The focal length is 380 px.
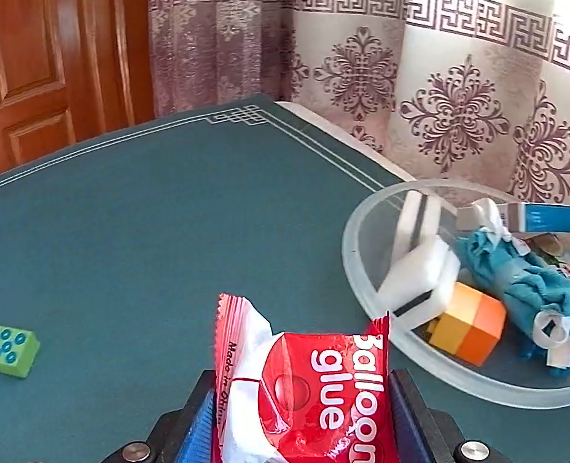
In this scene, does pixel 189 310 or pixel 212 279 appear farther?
pixel 212 279

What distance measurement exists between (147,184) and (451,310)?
306 millimetres

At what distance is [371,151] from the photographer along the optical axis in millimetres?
446

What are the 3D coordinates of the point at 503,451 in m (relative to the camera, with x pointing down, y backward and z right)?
(0.121, -0.161, 0.124)

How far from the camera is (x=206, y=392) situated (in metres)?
0.097

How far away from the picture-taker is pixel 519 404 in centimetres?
15.1

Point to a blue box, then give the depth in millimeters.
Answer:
[545,219], 210 millimeters

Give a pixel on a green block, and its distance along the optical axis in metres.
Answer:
[1, 349], 0.189 metres

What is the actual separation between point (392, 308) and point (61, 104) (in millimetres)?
953

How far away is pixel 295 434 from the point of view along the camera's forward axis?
9.2cm

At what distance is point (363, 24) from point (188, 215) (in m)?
0.377

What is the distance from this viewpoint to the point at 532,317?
7.29 inches

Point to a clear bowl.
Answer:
(540, 393)

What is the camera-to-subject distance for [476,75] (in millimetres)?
362

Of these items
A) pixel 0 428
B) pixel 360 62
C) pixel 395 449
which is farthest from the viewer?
pixel 360 62

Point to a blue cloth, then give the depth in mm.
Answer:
(520, 271), 209 mm

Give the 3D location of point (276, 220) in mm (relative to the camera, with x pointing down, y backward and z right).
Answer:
(-9, -325, -8)

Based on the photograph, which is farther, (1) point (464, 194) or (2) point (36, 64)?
(2) point (36, 64)

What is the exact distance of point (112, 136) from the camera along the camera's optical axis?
1.549 feet

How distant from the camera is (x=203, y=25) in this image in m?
0.525

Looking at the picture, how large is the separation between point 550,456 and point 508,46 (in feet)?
1.290

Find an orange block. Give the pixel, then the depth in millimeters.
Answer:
(468, 330), 200 millimeters
